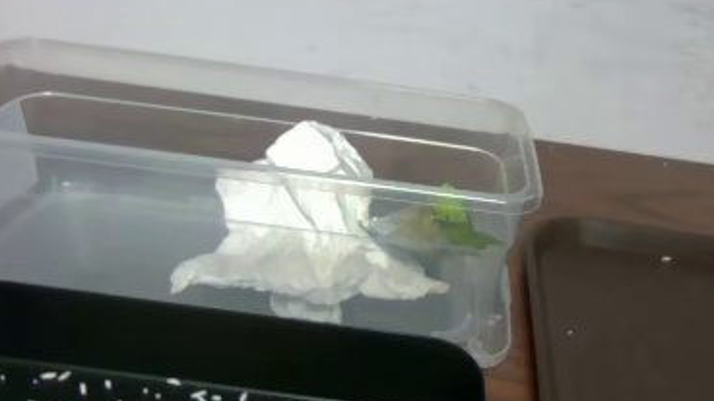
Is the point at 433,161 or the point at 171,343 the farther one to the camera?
the point at 433,161

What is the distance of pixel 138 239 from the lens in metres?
0.329

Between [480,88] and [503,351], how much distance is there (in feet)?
1.075

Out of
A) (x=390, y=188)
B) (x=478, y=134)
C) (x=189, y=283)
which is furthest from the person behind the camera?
(x=478, y=134)

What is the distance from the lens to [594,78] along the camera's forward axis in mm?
573

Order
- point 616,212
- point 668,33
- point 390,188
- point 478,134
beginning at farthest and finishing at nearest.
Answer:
1. point 668,33
2. point 616,212
3. point 478,134
4. point 390,188

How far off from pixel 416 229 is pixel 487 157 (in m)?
0.125

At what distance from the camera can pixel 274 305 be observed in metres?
0.341

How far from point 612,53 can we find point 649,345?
30.9 cm

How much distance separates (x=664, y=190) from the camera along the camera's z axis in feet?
1.752

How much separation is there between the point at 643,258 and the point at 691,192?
5.62 inches

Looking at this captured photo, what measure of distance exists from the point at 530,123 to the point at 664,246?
200mm

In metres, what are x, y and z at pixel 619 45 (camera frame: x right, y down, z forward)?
(0.240, -0.142, 0.556)

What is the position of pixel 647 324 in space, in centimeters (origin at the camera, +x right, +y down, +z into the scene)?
(18.1, 7.7, 37.1)

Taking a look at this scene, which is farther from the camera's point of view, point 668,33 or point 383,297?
point 668,33

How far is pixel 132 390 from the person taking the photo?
0.310 m

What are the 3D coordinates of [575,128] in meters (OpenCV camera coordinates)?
(0.214, -0.070, 0.600)

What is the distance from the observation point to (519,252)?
1.421 feet

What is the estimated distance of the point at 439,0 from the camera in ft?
1.863

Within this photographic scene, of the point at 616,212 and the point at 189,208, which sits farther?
the point at 616,212

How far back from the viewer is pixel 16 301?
314 mm

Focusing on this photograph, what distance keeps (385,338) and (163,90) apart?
9.14 inches

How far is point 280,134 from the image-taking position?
16.89 inches
